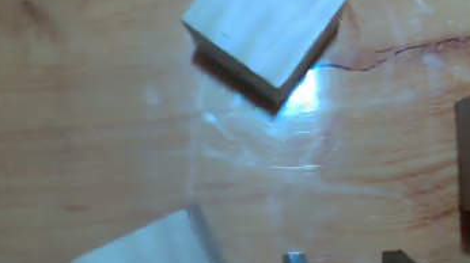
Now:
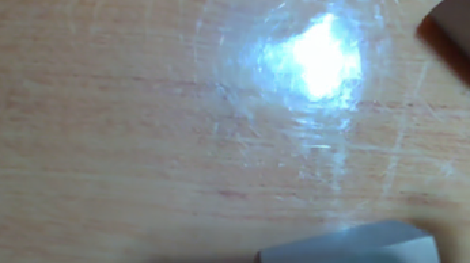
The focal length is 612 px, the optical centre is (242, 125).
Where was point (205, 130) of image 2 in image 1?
[47, 164]
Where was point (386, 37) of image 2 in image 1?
[170, 68]
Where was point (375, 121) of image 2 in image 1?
[173, 132]
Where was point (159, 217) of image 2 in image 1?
[24, 235]
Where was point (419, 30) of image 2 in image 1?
[194, 59]
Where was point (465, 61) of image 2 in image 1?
[232, 75]
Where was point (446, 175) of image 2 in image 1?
[232, 162]
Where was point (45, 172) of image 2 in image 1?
out of view
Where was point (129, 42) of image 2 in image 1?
out of view
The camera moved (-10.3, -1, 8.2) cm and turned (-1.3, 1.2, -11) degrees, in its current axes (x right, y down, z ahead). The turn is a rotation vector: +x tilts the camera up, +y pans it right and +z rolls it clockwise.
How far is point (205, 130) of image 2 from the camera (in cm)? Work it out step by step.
Match in image 1: (47, 164)
Lens distortion: small
With the camera's turn undone = (47, 164) rotated by (1.3, -1.2, 11) degrees = (30, 111)
Shift in x = 30 − 205 = -175 px
Pixels from centre = 30 − 242 = -212 px
Depth = (focal length × move right − pixels from centre × move ahead) ÷ shift = (612 × (-10.3) − (-212) × 8.2) ÷ (-175) = (-6303.6 − (-1738.4)) ÷ (-175) = -4565.2 ÷ (-175) = 26.1 cm
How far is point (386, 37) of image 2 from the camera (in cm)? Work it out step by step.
Match in image 1: (170, 68)
Lens distortion: small
With the camera's turn undone = (170, 68) rotated by (1.3, -1.2, 11) degrees = (170, 40)
Shift in x = 170 − 386 = -216 px
Pixels from centre = 170 − 242 = -72 px
Depth = (focal length × move right − pixels from centre × move ahead) ÷ shift = (612 × (-10.3) − (-72) × 8.2) ÷ (-216) = (-6303.6 − (-590.4)) ÷ (-216) = -5713.2 ÷ (-216) = 26.4 cm
